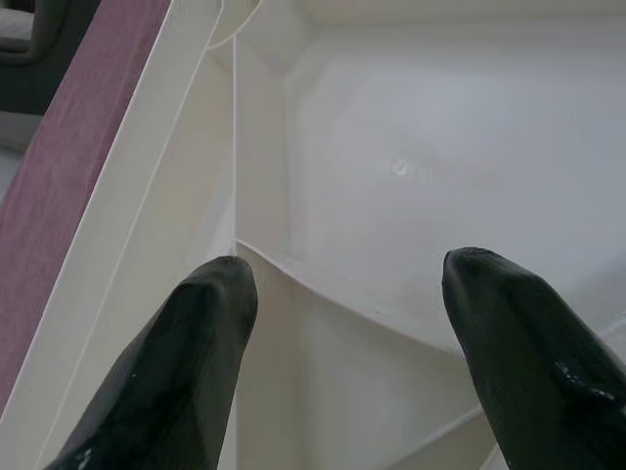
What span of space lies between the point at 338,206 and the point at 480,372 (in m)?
0.097

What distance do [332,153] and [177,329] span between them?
0.128 m

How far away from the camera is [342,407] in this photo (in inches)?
5.26

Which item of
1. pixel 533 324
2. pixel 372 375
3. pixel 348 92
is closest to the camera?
pixel 533 324

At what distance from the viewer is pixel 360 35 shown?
192mm

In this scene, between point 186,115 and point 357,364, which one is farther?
point 186,115

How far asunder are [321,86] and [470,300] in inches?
5.60

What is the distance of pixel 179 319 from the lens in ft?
0.219

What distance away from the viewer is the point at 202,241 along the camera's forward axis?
210mm

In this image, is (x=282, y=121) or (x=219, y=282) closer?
(x=219, y=282)

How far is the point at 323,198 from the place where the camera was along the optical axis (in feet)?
0.572

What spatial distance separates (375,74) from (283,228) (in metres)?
0.081

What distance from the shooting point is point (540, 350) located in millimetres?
62

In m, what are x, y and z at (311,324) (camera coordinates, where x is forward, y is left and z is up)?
(0.146, 0.002, -0.033)

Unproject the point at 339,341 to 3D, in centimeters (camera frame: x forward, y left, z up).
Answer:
(13.9, -0.8, -3.7)

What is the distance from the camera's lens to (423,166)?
0.499 feet

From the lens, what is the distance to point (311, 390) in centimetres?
13.8

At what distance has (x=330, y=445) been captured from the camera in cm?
13.1

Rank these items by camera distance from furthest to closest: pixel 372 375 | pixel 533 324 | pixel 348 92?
1. pixel 348 92
2. pixel 372 375
3. pixel 533 324

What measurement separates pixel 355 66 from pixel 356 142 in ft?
0.141

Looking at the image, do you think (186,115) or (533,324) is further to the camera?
(186,115)

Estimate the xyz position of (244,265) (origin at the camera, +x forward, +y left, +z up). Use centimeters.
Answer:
(10.0, 1.8, -0.8)
